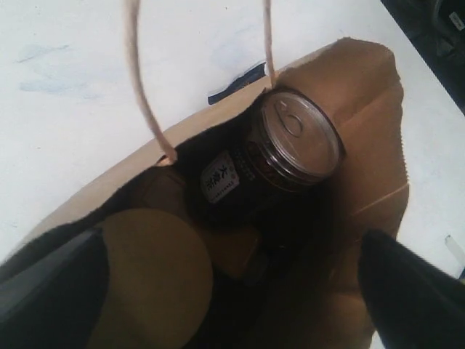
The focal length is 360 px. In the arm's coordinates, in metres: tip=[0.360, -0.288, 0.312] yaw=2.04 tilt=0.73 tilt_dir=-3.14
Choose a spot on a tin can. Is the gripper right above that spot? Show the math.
Tin can: at (286, 149)
Going straight down, the gripper lands at: (158, 257)
Gap right in the image ≈ 0.069 m
Gap up in the image ≈ 0.068 m
Image right, in the arm's axes = (cos(yaw), sin(yaw)) = (cos(2.04), sin(2.04)) = (-0.452, 0.892)
Image up, in the arm's axes = (-sin(yaw), cos(yaw)) = (-0.892, -0.452)
Move = gap right · image right + gap up · image up = 0.069 · (-0.452, 0.892) + 0.068 · (-0.892, -0.452) = (-0.092, 0.031) m
Target = tip + move = (0.360, -0.288) + (-0.092, 0.031) = (0.268, -0.257) m
Distance to move = √((-0.092)² + 0.031²) = 0.097 m
Lined up (within 0.02 m)? 0.097 ≥ 0.02, so no
